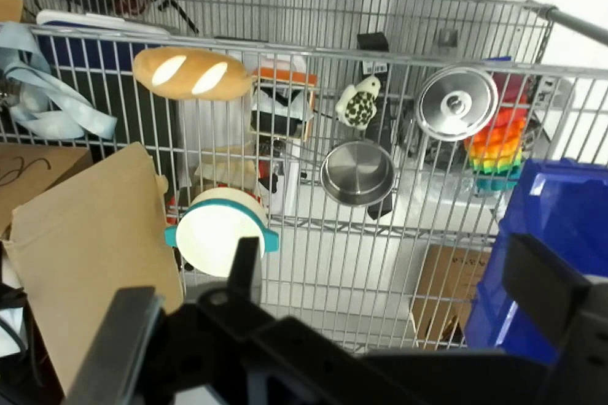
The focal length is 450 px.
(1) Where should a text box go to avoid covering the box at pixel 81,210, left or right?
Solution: right
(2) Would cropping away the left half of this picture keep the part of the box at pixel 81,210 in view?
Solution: no
